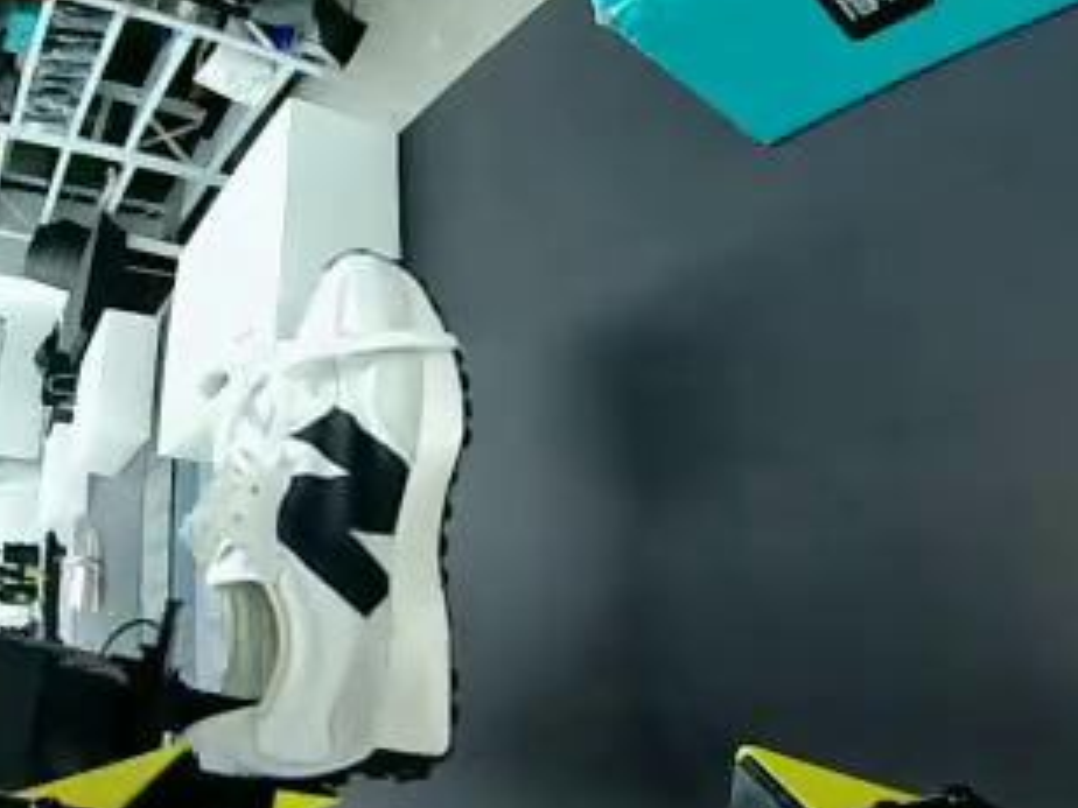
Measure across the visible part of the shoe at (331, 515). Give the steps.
True size ~ 12.1 cm
Edge pixels: (198, 510), (443, 521)
Size in pixels = sqrt((443 - 198)**2 + (521 - 510)**2) = 245 px
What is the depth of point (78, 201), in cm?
442.1
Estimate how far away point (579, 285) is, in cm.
52.9
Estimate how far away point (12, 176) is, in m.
4.007
